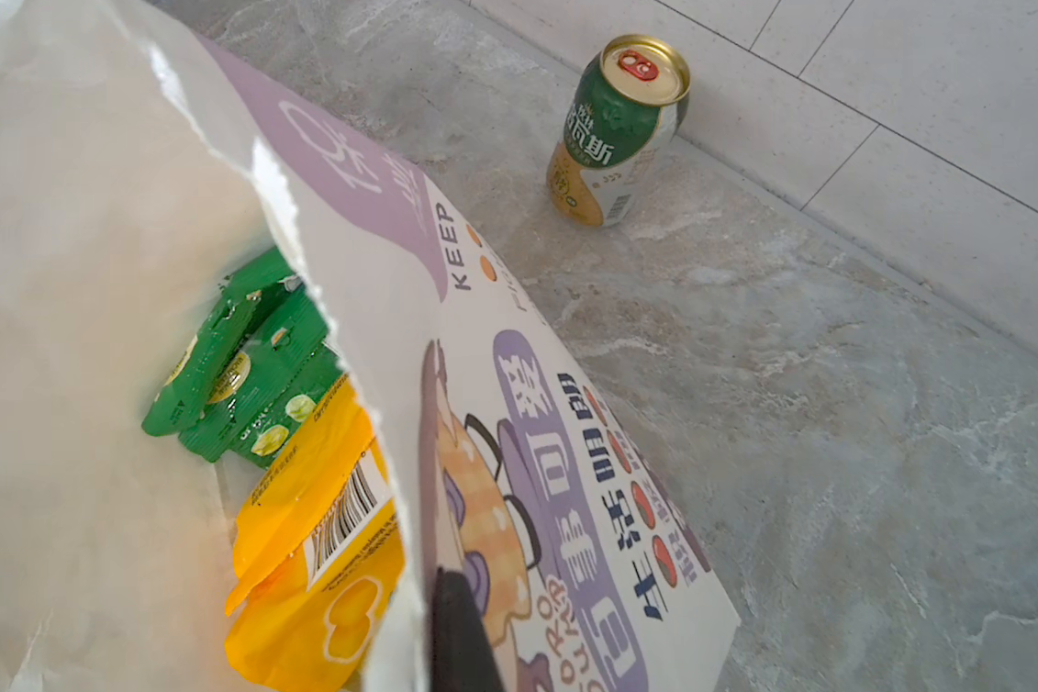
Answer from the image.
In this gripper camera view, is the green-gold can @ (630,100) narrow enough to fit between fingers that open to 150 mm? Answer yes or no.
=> yes
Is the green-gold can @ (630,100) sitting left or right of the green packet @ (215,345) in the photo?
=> right
